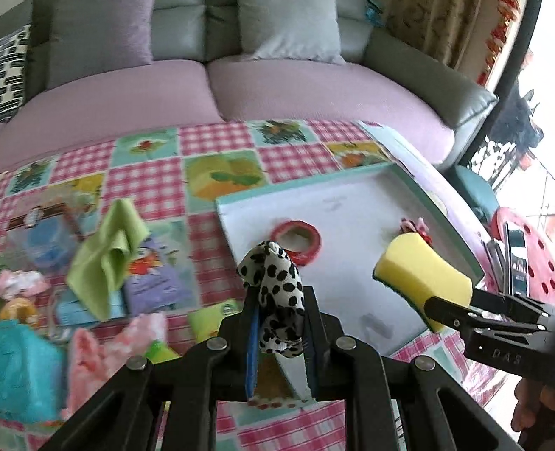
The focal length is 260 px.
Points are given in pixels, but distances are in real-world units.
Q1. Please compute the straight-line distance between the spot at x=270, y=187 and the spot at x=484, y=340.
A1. Best guess: 10.9 inches.

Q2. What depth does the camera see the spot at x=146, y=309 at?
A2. 8.3 inches.

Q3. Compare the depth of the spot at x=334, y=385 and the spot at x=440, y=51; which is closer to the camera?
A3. Looks like the spot at x=334, y=385.

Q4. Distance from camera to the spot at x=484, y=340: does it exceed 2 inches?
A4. Yes

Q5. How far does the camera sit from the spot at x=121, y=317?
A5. Looks like 8.2 inches.

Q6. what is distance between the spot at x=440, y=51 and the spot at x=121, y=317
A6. I get 58.1 inches.

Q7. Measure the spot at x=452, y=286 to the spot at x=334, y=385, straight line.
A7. About 7.7 inches, straight-line.

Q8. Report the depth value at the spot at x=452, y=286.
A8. About 7.6 inches.

